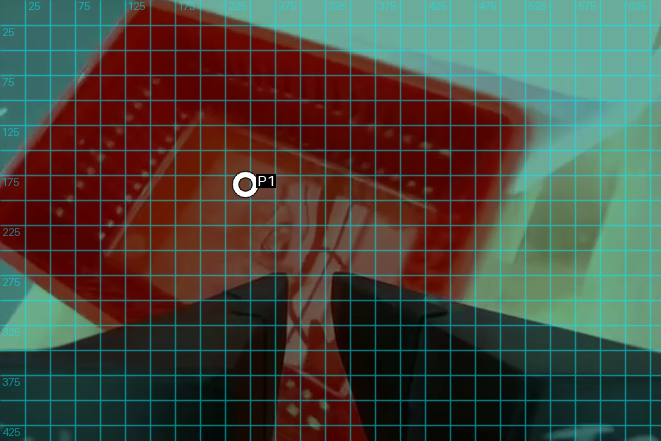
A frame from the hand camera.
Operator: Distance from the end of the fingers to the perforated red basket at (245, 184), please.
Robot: approx. 0.252 meters
